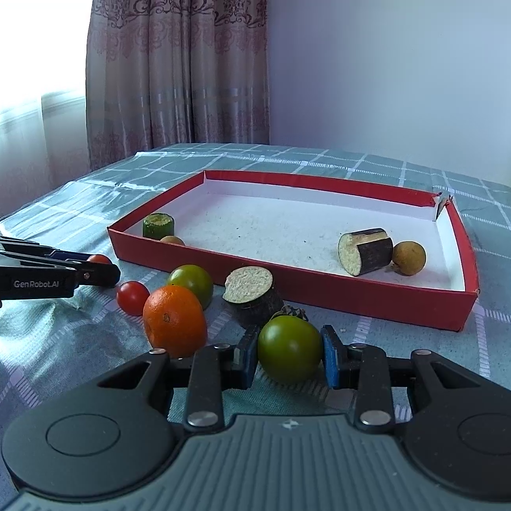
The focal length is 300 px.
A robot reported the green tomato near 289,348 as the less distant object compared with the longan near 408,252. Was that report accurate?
Yes
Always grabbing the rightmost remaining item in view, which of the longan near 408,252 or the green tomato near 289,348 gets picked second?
The green tomato
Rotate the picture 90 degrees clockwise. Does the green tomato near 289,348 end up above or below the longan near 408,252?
Above
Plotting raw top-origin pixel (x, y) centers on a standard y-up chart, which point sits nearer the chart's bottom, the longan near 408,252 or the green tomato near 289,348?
The longan
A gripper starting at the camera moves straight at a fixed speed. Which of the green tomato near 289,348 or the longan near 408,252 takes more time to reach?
The longan
